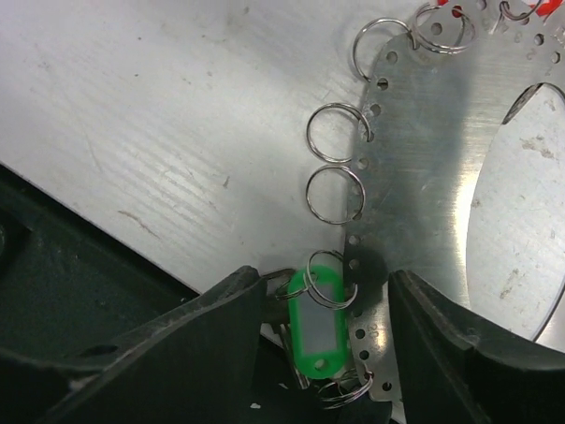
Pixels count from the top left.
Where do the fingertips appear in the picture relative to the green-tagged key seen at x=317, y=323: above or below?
Above
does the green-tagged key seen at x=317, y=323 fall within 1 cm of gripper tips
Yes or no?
No
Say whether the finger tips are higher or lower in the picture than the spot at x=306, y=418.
Higher
